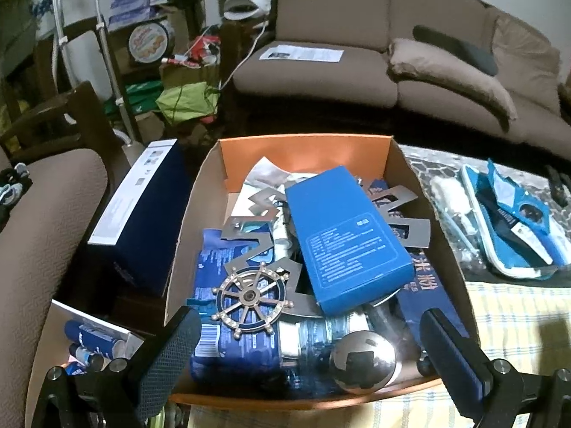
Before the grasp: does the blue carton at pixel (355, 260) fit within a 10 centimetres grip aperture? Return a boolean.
True
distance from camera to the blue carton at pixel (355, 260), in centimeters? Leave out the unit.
19.8
